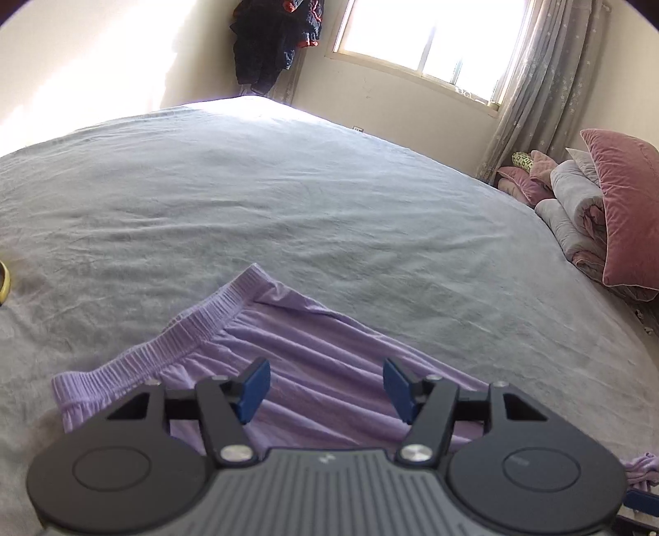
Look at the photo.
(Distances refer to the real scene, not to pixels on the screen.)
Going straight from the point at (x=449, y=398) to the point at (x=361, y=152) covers 38.1 in.
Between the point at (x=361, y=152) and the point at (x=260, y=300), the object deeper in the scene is the point at (x=361, y=152).
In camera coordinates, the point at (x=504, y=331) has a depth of 13.9 in.
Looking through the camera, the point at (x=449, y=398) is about 3.3 in away.
